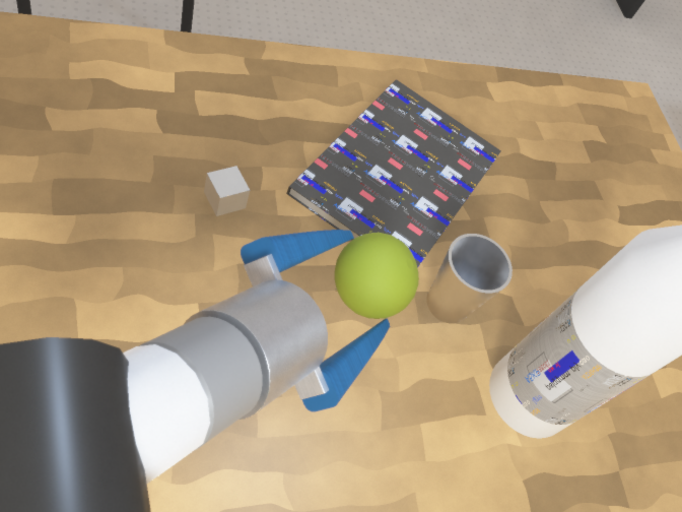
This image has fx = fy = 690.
> Can you tell me which is farther away, the bottle @ (630, 319) or the book @ (397, 172)?
book
> What's nearer the camera in this picture, pixel (613, 380) or the cup @ (473, 267)?
pixel (613, 380)
> Taking pixel (27, 508) as the closer one, how much farther is pixel (446, 45)? Give it in cm.
198.5
> Find the depth of the cube @ (226, 190). Give it in cm.
67.4
